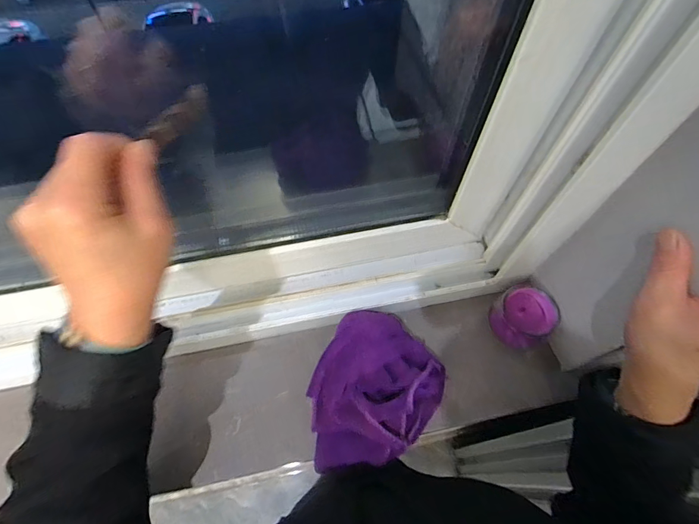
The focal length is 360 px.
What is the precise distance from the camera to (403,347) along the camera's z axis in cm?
37.4

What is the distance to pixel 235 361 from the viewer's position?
1.319ft

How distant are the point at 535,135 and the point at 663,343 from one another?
18.2cm

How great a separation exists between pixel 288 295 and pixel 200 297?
0.116 meters

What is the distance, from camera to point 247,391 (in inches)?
15.32

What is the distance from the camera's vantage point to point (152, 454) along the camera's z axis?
1.142 feet

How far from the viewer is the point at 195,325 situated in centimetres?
40.5

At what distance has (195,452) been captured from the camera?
0.358 meters

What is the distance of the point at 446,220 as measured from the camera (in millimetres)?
403

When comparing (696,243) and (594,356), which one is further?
(594,356)

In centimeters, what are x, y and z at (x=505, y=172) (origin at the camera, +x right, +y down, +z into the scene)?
(14.6, -8.4, 34.1)

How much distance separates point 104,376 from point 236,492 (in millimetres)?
1230

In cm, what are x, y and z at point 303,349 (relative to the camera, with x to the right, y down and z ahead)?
(-5.1, 9.7, 40.5)

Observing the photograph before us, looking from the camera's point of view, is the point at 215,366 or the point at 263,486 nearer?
the point at 215,366

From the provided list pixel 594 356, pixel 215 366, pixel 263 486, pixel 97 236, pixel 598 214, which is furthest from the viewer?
pixel 263 486

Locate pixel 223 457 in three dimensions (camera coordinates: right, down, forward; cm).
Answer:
(-12.4, 19.2, 36.0)

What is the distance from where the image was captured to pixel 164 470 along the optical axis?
1.135 feet

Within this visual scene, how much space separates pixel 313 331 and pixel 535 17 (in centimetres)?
33.8

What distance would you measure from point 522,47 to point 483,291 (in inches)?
10.27

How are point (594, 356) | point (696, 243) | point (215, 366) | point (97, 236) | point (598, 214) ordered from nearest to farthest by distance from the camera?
point (97, 236), point (696, 243), point (598, 214), point (594, 356), point (215, 366)

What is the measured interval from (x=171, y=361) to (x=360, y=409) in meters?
0.210

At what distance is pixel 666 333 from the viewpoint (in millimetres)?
244
